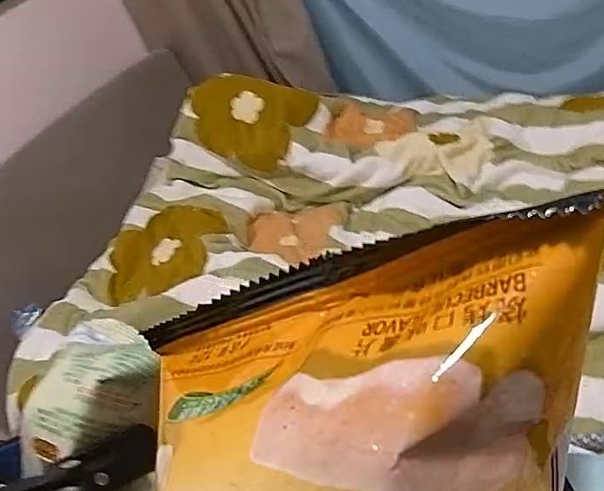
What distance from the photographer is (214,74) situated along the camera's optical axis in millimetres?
1582

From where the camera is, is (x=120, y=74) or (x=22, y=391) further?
(x=120, y=74)

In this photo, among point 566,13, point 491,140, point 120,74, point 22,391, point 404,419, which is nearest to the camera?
point 404,419

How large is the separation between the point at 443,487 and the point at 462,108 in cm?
120.0

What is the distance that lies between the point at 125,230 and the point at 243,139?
326 millimetres

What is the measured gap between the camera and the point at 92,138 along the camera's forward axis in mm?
1322

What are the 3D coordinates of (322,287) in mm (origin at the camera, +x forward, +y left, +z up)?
(94, -4, -7)

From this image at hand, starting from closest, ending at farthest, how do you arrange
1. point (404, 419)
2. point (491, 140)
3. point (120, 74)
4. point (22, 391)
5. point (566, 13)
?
1. point (404, 419)
2. point (22, 391)
3. point (491, 140)
4. point (566, 13)
5. point (120, 74)

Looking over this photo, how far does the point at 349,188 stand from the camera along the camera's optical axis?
41.82 inches

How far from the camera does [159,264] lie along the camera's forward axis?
1.05 meters

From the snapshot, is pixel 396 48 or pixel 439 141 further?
pixel 396 48

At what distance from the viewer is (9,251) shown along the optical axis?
1.11 meters

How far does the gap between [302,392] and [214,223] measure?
103.4 cm

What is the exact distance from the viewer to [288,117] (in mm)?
1139

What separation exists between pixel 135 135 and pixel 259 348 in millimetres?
1447

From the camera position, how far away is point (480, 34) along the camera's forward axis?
4.381ft

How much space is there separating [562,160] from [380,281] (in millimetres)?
936

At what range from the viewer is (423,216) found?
36.33 inches

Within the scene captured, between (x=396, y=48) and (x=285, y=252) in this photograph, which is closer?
(x=285, y=252)

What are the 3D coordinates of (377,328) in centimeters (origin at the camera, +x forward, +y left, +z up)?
(8.3, -1.2, -1.3)

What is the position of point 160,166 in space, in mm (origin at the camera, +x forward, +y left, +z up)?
(1298, 358, 205)

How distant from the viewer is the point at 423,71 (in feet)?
4.82

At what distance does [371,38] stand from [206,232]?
0.81 metres
